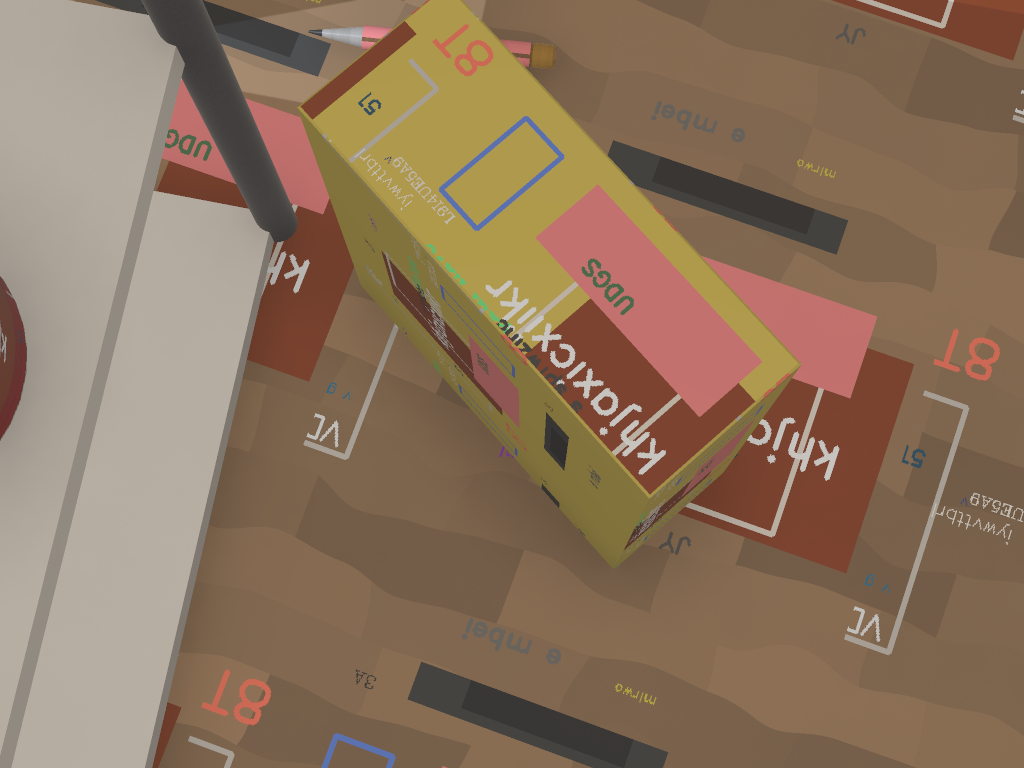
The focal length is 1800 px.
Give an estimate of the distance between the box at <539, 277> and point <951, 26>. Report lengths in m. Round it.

0.33

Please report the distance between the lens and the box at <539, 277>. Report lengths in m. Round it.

0.53

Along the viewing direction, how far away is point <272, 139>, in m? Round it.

0.76

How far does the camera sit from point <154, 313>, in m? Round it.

0.73

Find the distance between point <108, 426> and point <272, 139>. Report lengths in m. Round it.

0.14

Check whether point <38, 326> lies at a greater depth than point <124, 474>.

No

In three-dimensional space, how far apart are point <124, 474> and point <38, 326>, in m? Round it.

0.20

